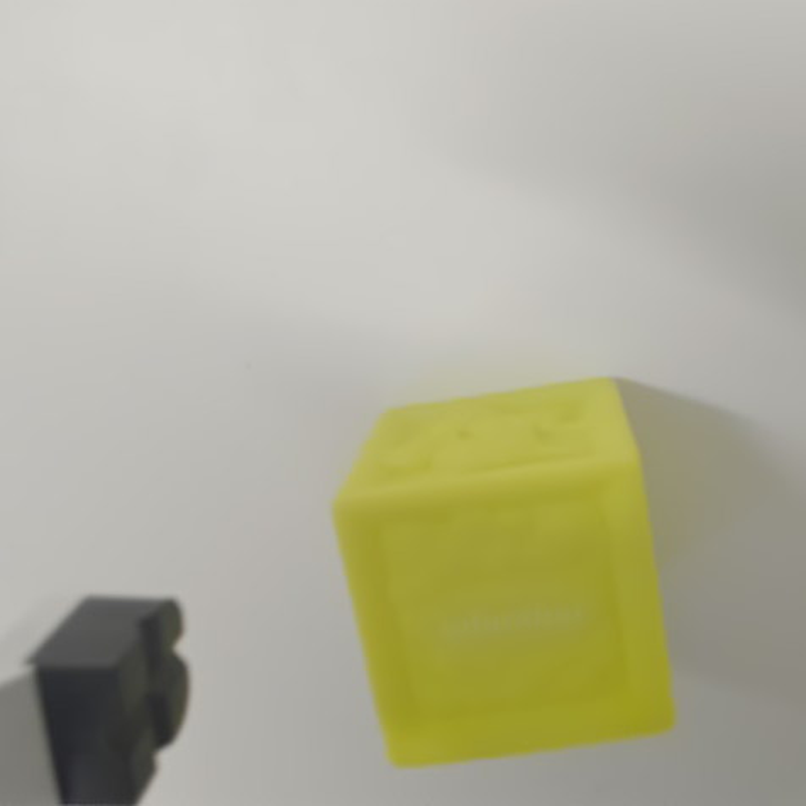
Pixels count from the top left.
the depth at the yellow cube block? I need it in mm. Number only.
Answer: 147
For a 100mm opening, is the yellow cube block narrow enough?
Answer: Yes
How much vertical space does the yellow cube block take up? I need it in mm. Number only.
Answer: 51
